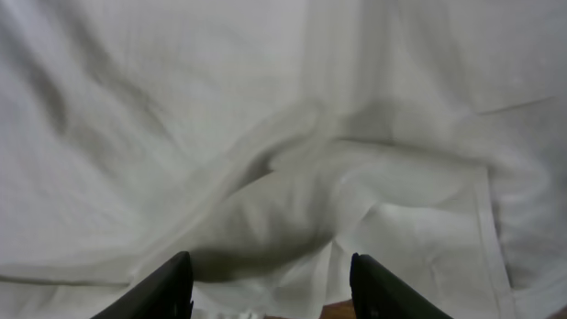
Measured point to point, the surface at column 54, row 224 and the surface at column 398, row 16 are 20.5 centimeters apart.
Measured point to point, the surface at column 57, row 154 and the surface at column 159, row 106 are 6.6 centimeters apart.
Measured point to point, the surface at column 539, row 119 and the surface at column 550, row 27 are 3.6 centimeters apart.
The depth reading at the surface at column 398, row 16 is 12.3 centimeters.
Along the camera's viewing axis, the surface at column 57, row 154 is 15.6 centimeters out.
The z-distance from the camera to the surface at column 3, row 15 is 14.7 centimeters.
